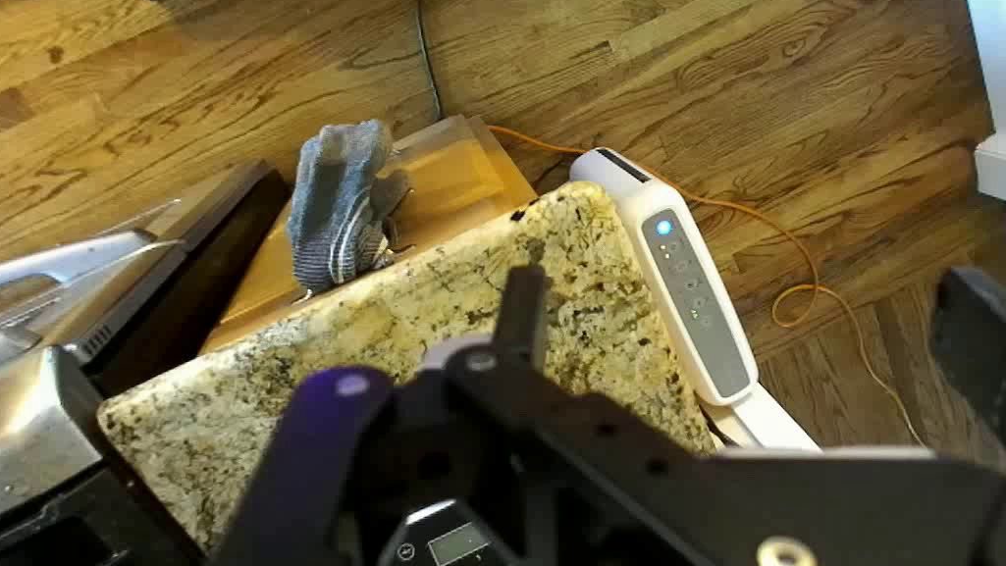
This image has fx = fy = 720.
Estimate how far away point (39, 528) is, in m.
0.53
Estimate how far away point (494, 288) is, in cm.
60.0
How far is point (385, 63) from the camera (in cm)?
144.4
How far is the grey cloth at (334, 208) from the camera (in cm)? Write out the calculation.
Physical span ≈ 11.0 cm
Opposite edges: (288, 215), (398, 200)
Apparent span = √((398 - 288)² + (215 - 200)²) = 111 px
Depth = focal length · physical span / apparent span = 720 · 11.0 / 111 = 71.4 cm
